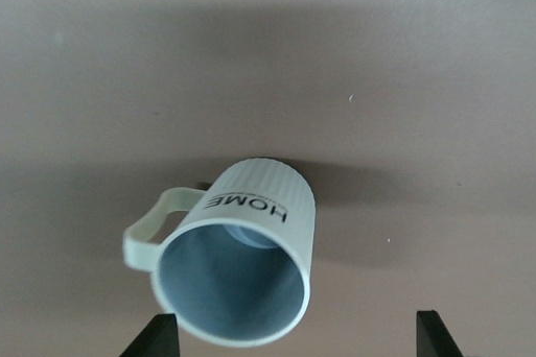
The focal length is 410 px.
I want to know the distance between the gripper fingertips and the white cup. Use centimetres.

~12.9cm.

